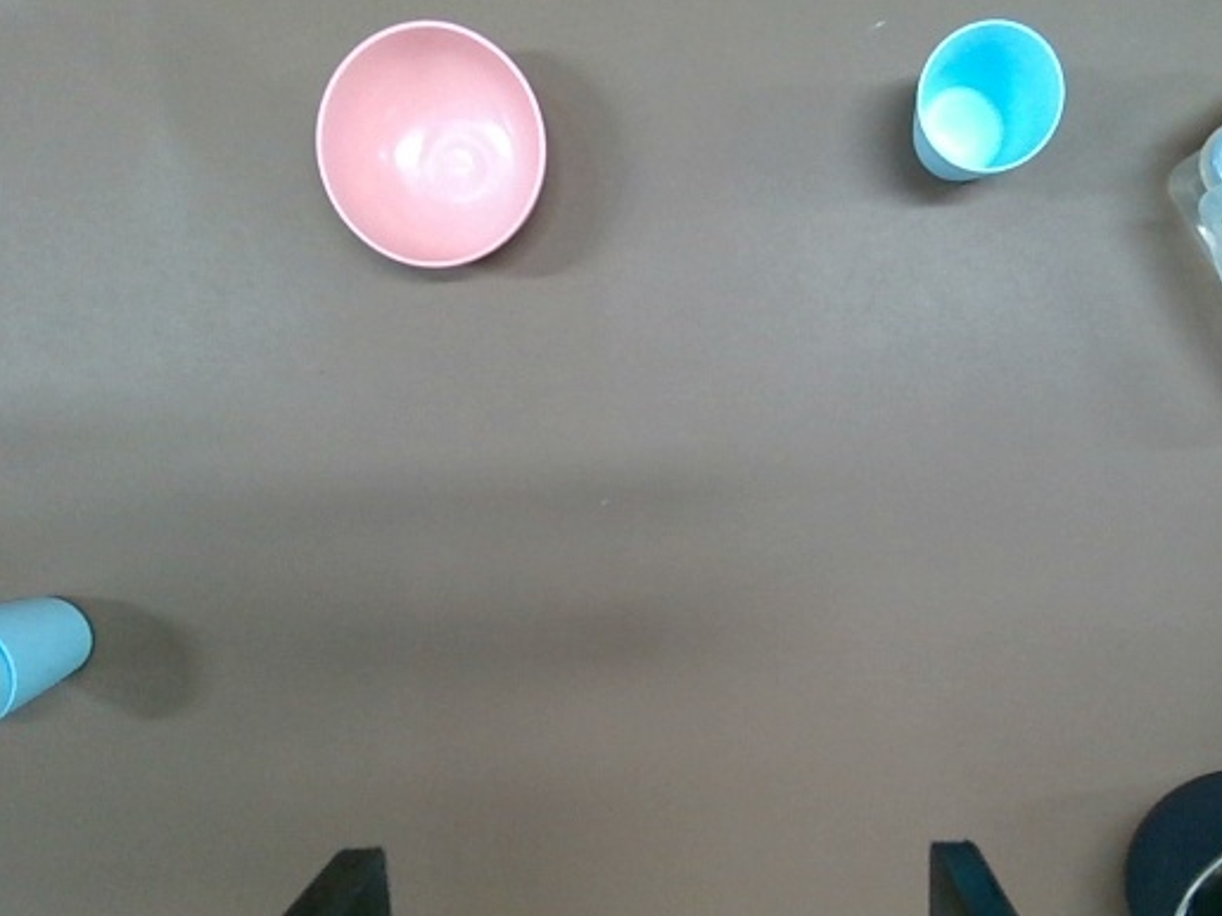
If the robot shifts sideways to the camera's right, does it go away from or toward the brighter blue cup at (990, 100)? toward
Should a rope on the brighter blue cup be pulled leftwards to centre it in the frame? yes
